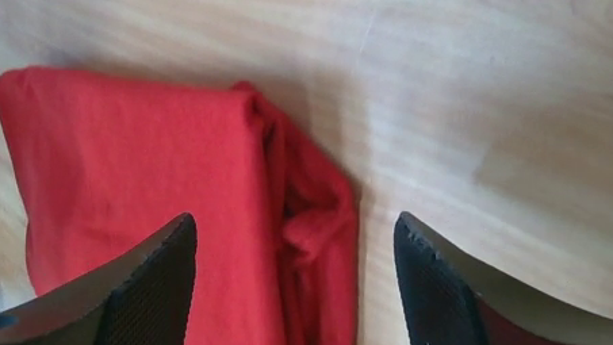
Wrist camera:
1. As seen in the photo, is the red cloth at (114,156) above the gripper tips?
yes
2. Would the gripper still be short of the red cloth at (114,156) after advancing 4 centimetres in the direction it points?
yes
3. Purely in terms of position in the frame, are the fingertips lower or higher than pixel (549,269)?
higher
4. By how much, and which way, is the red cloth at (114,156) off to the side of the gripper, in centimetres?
left: 8.8
